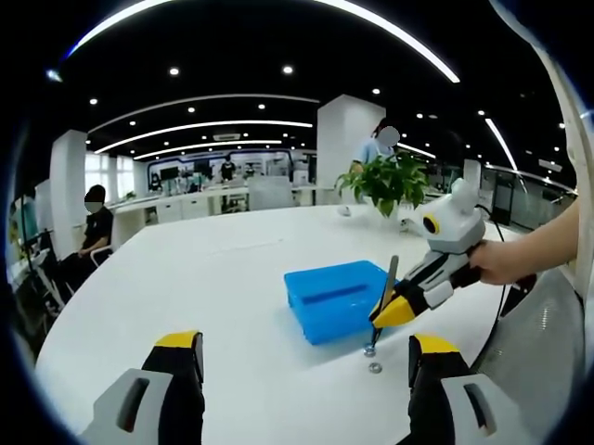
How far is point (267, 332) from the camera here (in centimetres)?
25.7

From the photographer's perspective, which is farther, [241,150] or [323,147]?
[241,150]

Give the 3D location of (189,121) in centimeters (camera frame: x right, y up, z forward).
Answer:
(-280.4, 287.1, 338.7)

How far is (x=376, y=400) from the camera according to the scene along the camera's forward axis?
14.8cm

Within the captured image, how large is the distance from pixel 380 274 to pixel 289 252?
284mm

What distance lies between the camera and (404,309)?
0.604ft

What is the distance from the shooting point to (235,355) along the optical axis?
210mm

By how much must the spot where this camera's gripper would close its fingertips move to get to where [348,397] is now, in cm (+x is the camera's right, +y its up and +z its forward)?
(4.1, -10.8, 4.2)

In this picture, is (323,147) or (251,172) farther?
(251,172)

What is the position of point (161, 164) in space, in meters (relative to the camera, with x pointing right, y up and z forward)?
(-4.218, 2.238, 4.145)

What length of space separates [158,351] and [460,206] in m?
0.278

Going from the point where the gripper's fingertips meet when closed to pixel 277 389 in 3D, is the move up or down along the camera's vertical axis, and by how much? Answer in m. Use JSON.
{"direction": "down", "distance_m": 0.104}

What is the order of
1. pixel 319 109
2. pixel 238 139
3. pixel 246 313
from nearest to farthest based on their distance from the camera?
pixel 246 313, pixel 319 109, pixel 238 139

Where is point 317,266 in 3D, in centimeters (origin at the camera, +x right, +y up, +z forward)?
(2.5, -5.9, 46.5)

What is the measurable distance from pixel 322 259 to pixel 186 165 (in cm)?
554.2

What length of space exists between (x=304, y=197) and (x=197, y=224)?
10.431ft

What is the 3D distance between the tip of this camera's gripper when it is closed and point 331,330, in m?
0.134

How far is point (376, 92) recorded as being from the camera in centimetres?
253.8

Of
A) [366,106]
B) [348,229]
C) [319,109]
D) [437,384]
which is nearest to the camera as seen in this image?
[437,384]

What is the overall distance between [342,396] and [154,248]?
71.4 cm

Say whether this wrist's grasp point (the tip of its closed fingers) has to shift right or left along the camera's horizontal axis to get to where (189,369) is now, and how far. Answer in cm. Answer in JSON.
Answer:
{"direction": "left", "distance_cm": 5.3}

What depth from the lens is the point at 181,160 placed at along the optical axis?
426.5 centimetres

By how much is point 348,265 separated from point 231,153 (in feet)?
17.232

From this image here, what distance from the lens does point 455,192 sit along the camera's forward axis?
6.52 inches

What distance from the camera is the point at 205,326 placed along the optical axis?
25.4 cm

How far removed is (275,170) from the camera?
4.869 meters

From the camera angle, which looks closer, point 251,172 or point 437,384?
point 437,384
